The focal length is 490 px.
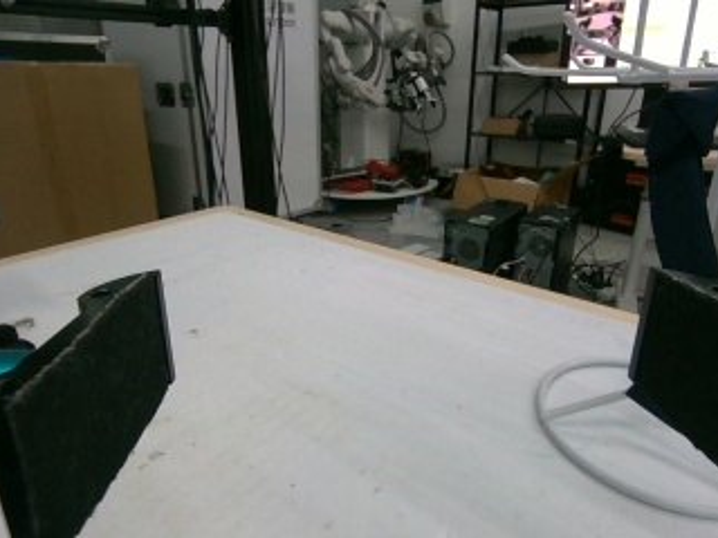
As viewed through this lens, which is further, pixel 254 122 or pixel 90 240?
pixel 254 122

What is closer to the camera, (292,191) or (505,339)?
(505,339)

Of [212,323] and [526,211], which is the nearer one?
[212,323]

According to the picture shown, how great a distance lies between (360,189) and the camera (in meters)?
3.088

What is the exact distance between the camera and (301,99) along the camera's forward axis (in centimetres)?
250.5

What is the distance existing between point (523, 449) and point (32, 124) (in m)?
1.925

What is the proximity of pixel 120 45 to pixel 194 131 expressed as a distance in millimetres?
583

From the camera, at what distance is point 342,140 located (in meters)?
3.240

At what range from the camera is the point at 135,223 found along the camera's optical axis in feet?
6.568

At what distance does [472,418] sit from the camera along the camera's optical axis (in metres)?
0.308

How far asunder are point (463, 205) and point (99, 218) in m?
1.875

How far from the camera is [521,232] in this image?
1.784 metres

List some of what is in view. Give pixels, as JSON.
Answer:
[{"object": "base ring", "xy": [591, 447]}]

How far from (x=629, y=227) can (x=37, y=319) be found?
9.108 ft

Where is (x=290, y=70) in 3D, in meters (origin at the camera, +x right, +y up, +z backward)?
(-0.341, 0.985, -2.405)

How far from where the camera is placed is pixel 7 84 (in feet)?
5.143

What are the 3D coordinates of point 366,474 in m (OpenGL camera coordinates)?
(0.004, -0.112, -0.265)

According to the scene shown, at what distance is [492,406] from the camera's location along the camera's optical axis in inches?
12.55
